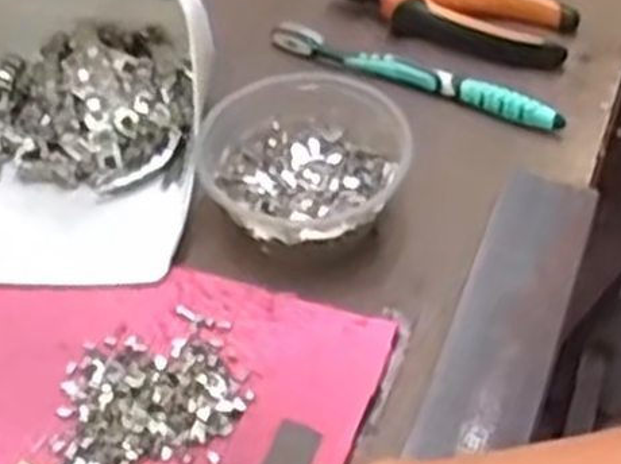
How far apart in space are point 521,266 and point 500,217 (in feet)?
0.11

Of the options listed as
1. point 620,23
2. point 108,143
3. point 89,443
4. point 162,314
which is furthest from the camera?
point 620,23

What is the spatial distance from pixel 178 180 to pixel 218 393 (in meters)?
0.14

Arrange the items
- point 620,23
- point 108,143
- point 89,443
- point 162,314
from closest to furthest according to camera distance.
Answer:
point 89,443, point 162,314, point 108,143, point 620,23

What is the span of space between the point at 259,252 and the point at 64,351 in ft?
0.35

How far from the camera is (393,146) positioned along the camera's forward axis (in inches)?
21.23

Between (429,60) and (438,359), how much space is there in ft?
0.71

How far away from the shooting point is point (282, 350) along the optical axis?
0.49 metres

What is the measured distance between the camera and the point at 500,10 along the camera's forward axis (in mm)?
650

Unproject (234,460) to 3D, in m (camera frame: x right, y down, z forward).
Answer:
(-0.033, 0.097, 0.450)

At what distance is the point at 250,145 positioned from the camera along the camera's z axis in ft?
1.84

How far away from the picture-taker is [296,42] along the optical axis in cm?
64.0

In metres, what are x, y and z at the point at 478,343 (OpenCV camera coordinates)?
(0.079, 0.052, 0.497)

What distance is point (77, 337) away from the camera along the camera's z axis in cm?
49.6

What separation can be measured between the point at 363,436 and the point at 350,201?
0.12 metres

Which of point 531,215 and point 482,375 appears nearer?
point 482,375

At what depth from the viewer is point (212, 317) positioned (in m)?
0.50

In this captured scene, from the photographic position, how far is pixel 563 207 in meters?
0.54

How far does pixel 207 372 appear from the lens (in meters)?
0.47

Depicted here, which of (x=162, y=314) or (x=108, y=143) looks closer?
(x=162, y=314)

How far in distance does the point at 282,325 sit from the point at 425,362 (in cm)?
6.9

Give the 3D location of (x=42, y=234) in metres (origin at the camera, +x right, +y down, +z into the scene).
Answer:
(-0.142, 0.001, 0.551)

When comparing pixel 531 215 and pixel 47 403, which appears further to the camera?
pixel 531 215
